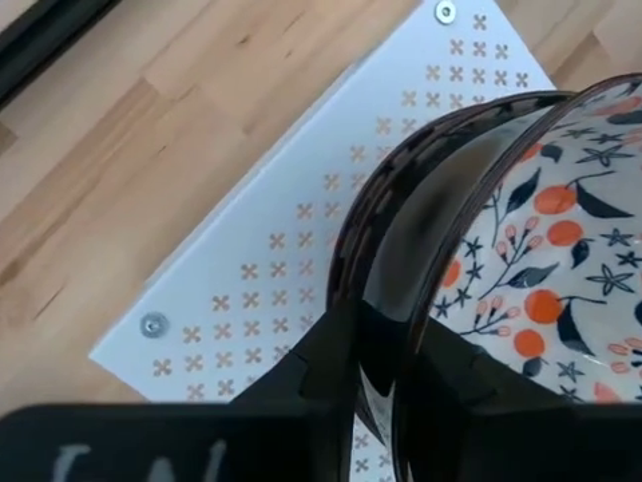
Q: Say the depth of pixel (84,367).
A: 28.3 centimeters
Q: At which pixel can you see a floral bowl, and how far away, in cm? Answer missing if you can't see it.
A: (569,229), 15.1 centimeters
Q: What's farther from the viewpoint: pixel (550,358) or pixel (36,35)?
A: Pixel (36,35)
